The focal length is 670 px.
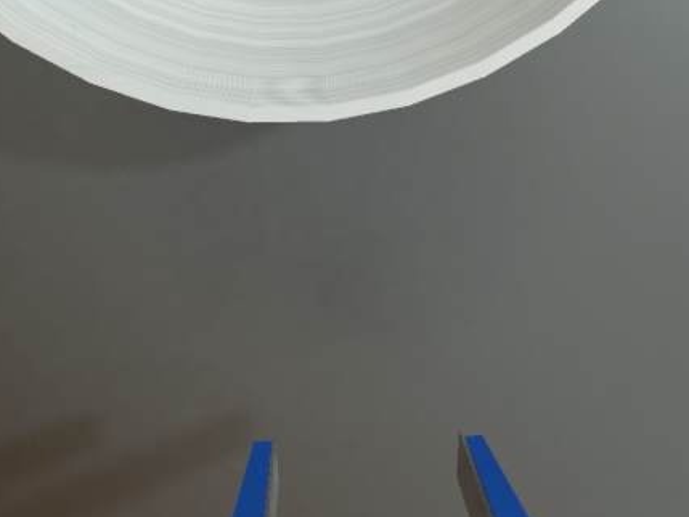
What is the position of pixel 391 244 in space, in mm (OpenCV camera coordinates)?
(13, -4, 190)

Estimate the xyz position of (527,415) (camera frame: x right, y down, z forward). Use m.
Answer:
(0.057, 0.049, 0.212)

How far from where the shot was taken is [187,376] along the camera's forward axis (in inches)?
7.97

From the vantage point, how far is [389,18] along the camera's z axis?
14.6 cm

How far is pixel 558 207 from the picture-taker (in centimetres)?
18.8

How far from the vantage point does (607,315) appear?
0.201 meters

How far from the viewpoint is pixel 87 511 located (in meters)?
0.219

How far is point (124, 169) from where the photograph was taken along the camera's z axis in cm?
17.9

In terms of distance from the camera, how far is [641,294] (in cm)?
19.9

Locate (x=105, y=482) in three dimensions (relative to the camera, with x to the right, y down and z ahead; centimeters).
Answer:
(-7.7, 7.2, 21.5)

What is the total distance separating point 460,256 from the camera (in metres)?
0.192

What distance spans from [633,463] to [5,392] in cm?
19.8

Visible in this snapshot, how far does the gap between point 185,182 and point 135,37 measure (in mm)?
49

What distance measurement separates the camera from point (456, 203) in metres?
0.186
